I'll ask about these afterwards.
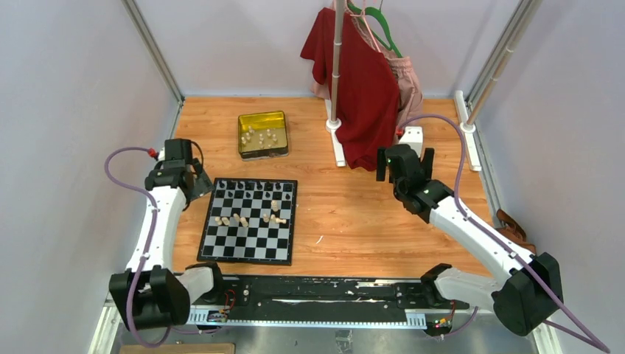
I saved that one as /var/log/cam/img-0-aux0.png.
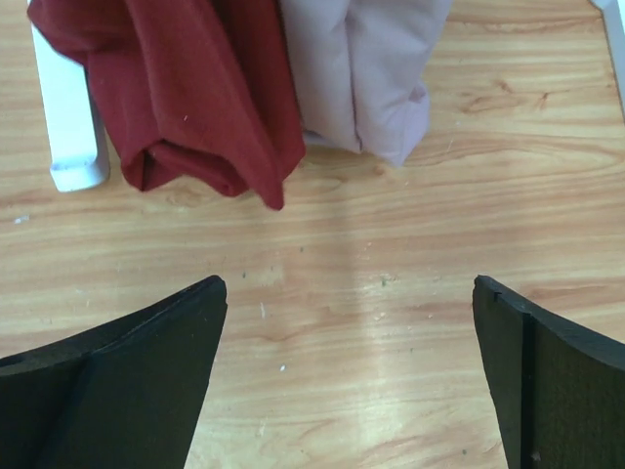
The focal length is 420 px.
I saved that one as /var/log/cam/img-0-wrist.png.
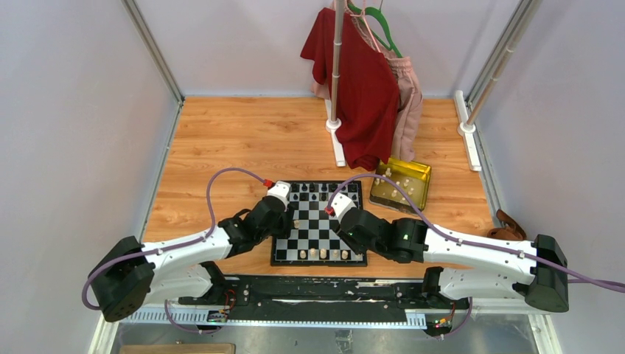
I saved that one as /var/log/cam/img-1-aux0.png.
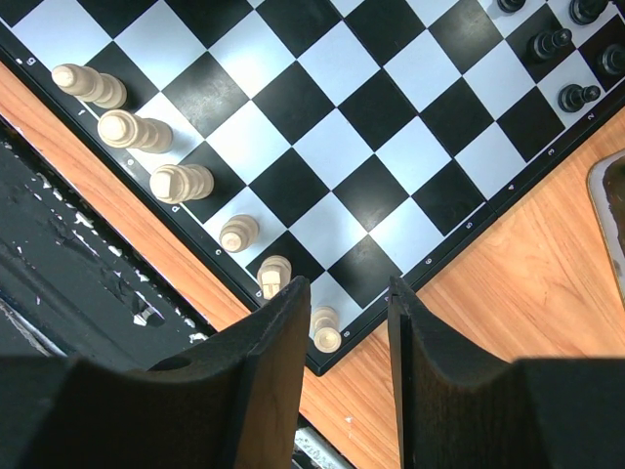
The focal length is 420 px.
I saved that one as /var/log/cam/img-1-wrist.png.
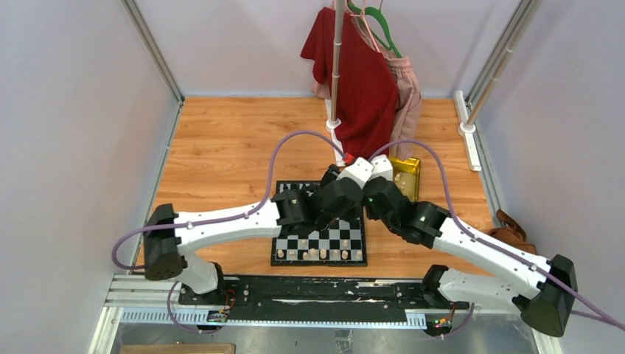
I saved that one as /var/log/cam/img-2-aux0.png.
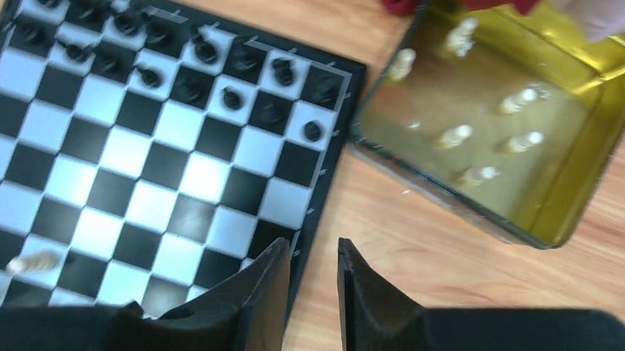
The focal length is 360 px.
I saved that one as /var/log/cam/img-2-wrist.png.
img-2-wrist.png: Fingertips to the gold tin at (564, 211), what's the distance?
About 21.7cm.

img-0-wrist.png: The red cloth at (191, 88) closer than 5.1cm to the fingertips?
No.

